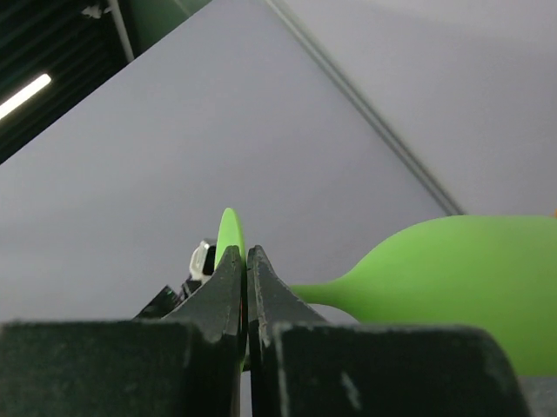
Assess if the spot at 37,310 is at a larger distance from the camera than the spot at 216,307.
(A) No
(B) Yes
B
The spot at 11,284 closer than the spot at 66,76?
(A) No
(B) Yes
B
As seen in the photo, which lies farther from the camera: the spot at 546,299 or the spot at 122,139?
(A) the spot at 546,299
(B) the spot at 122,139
B
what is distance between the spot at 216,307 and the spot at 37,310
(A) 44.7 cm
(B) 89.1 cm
B
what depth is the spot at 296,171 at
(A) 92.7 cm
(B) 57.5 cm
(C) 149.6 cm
A
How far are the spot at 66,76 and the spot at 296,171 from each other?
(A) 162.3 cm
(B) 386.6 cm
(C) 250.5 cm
C
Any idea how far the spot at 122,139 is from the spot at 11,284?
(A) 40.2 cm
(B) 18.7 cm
A
